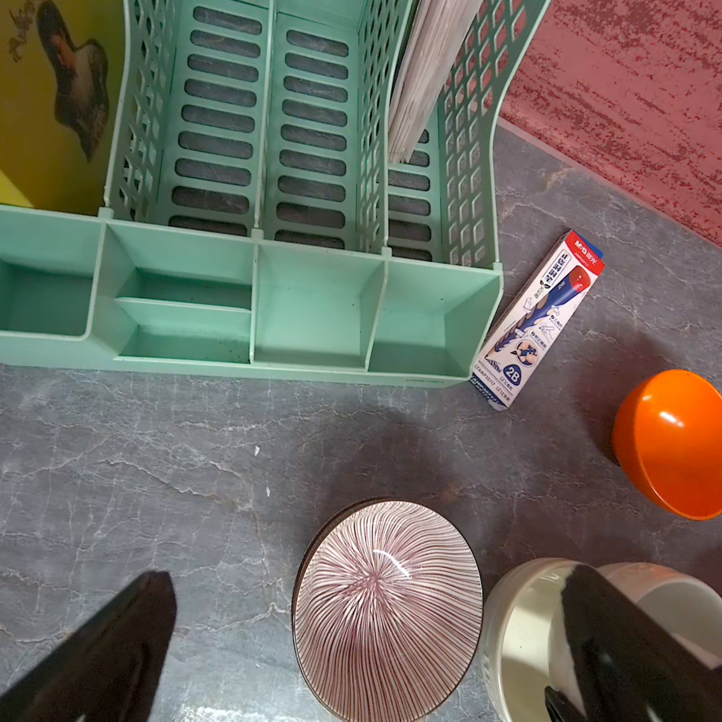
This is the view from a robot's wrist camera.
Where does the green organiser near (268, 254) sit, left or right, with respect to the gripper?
From what I can see, left.
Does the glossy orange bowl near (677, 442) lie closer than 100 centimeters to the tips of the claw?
yes
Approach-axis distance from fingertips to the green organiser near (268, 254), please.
Roughly 18.6 centimeters ahead of the tips.
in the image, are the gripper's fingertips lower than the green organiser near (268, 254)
Yes.
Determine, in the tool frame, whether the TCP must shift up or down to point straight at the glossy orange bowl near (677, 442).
It's down.
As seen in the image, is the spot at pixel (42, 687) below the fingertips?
Yes.
